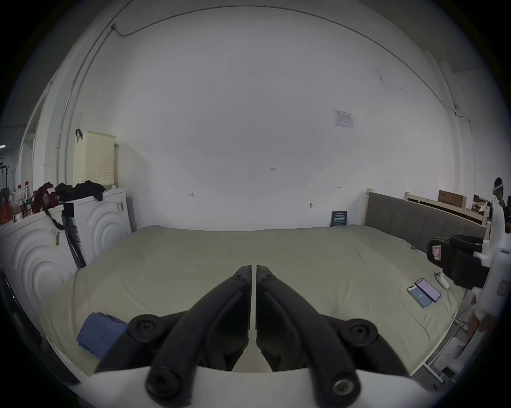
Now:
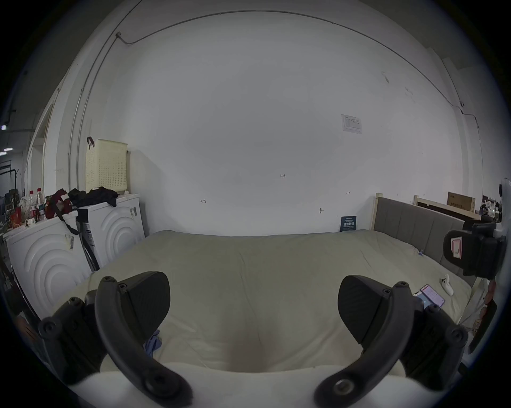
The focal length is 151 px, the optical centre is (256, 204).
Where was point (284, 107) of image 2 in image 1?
[276, 101]
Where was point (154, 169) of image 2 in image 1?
[142, 162]
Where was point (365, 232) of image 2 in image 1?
[356, 227]
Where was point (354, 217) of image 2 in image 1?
[345, 212]
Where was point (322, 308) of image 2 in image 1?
[316, 304]
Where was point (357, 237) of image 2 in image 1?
[348, 233]
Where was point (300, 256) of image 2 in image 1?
[291, 251]
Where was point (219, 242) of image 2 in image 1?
[207, 237]
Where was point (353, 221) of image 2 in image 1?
[343, 216]
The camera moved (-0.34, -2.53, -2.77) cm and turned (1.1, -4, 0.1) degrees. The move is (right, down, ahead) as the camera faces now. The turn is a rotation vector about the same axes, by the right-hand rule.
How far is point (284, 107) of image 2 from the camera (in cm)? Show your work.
Same point in image 1: (276, 101)
Lens distortion: too large to triangulate
Depth by eye: about 103.9 cm
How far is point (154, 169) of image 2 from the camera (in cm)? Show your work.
Same point in image 1: (142, 162)
Lens distortion: too large to triangulate
Depth by eye: about 112.1 cm
